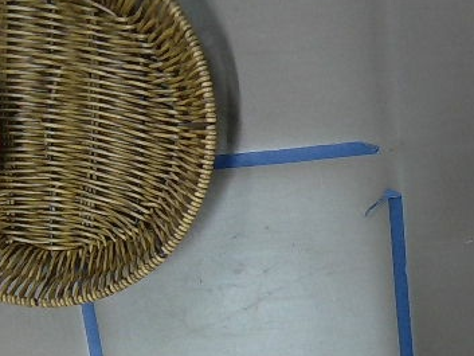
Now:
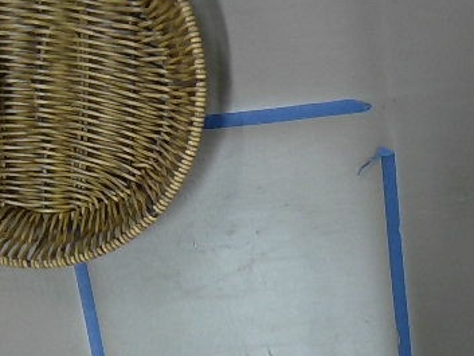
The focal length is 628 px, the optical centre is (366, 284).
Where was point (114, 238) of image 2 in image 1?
[122, 278]
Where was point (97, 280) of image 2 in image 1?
[103, 317]
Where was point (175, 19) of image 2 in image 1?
[186, 62]
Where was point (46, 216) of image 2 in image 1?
[54, 254]
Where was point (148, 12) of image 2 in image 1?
[159, 54]
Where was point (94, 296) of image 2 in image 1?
[99, 333]
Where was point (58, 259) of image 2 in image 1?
[65, 299]
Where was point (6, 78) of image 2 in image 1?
[16, 116]
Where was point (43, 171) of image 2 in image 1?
[52, 208]
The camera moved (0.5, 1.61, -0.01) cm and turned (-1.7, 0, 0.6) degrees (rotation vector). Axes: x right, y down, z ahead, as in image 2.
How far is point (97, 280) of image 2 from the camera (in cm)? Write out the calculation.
In image 1: (103, 317)
Lens distortion: small
Without the rotation = (103, 317) rotated by (1.7, 0, -0.6) degrees = (104, 301)
Disparity in y = 301 - 280 = 21 px
Pixels from centre = 301 - 284 = 17 px
Depth = (focal length * move down - pixels from centre * move ahead) / disparity = (628 * 1.61 - 17 * (-0.01)) / 21 = (1011.08 - (-0.17)) / 21 = 1011.25 / 21 = 48.2 cm
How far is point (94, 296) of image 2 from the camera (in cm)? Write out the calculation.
In image 1: (99, 333)
Lens distortion: small
Without the rotation = (99, 333) rotated by (1.7, 0, -0.6) degrees = (100, 317)
Disparity in y = 317 - 296 = 21 px
Pixels from centre = 317 - 284 = 33 px
Depth = (focal length * move down - pixels from centre * move ahead) / disparity = (628 * 1.61 - 33 * (-0.01)) / 21 = (1011.08 - (-0.33)) / 21 = 1011.41 / 21 = 48.2 cm
